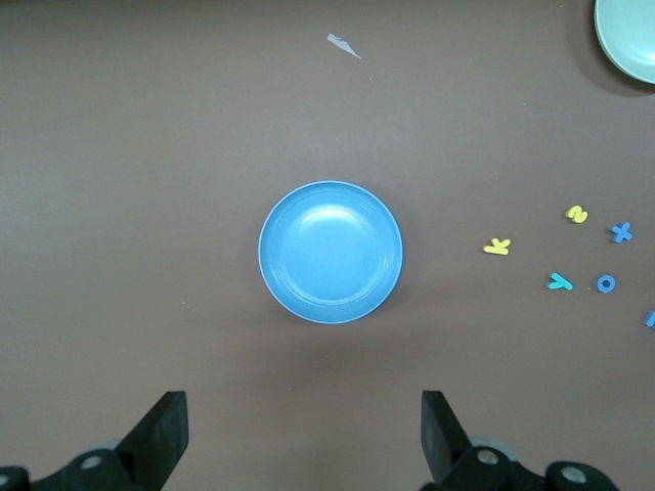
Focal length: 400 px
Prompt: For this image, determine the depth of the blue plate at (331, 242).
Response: The distance from the camera to the blue plate at (331, 242) is 55.9 centimetres.

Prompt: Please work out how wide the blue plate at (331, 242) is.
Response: In reality, the blue plate at (331, 242) is 19.5 centimetres wide.

